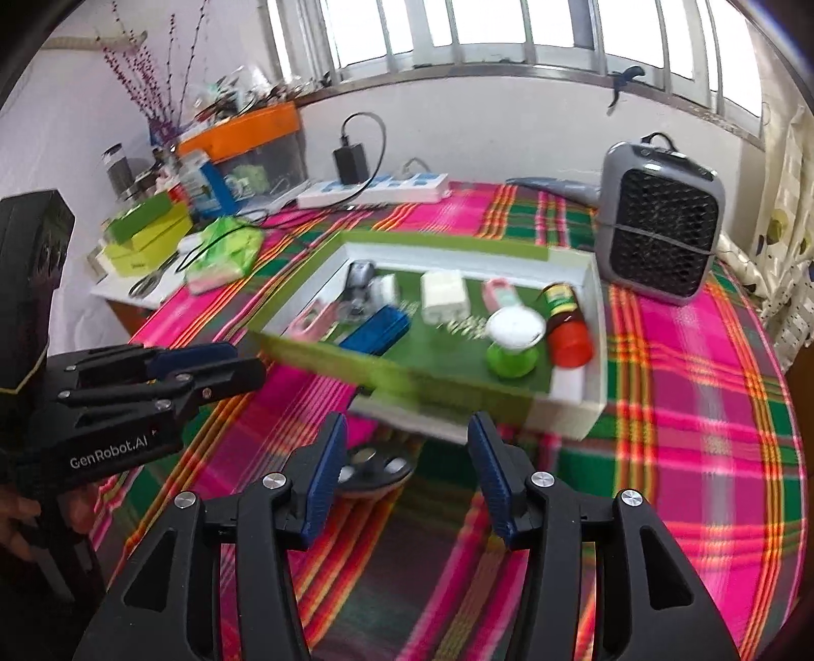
Query: If this photo were turned upside down, which would then appear higher in it: the blue USB tester or the grey heater?
Result: The blue USB tester.
Query: If I put my fingers on the right side of the red-capped jar, from the camera's view, are they between the red-capped jar and the blue USB tester?
Result: No.
Query: For someone facing the camera, would it be right to tell them the white charger is on their left compared to the red-capped jar?
Result: No.
Query: If I want to set a napkin beside the grey heater on the side facing the white charger, which side of the grey heater is that in the image, right or left?
Result: Left.
Query: To push the blue USB tester away from the grey heater, which side of the blue USB tester does my hand go on, left or right, from the camera's view?
Result: Right.
